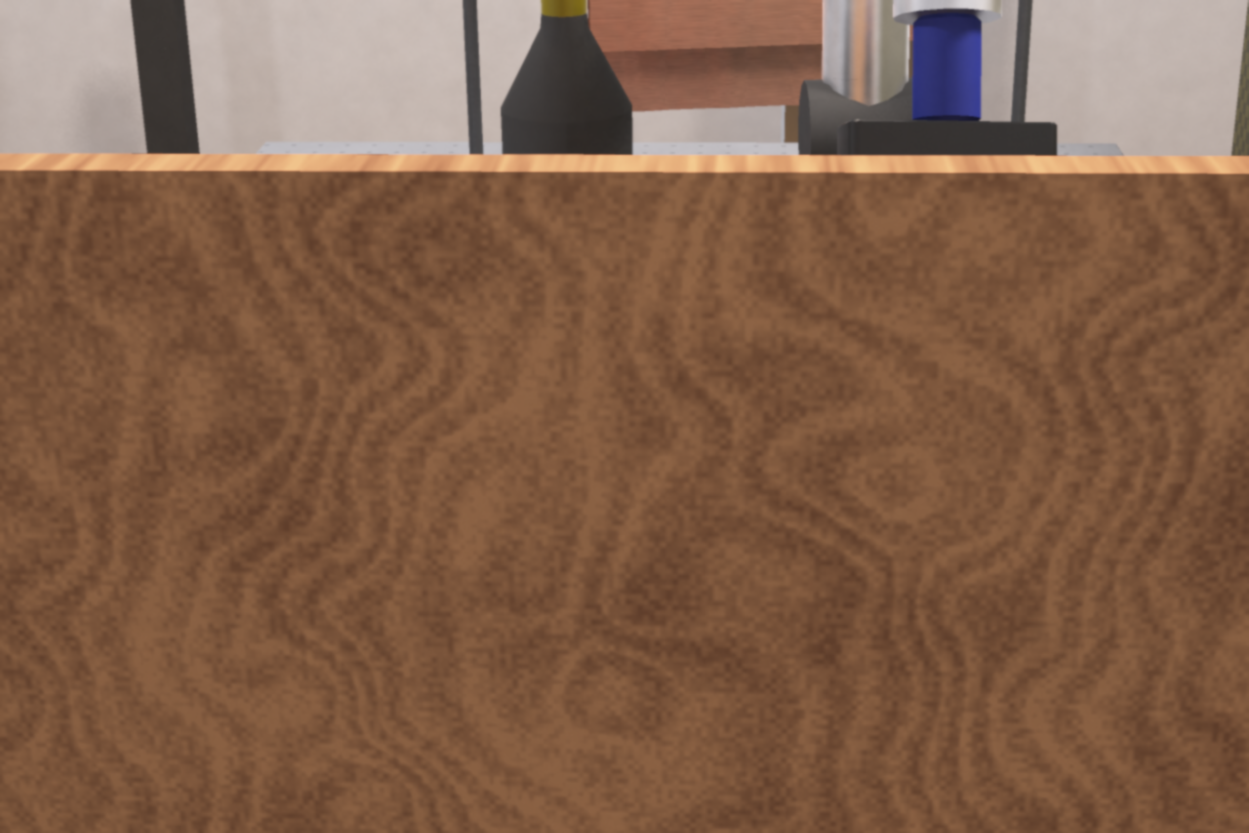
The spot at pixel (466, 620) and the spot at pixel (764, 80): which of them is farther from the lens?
The spot at pixel (764, 80)
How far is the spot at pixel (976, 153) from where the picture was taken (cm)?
Roughly 113.6 centimetres
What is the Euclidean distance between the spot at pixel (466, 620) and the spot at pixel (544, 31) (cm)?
Roughly 68.6 centimetres
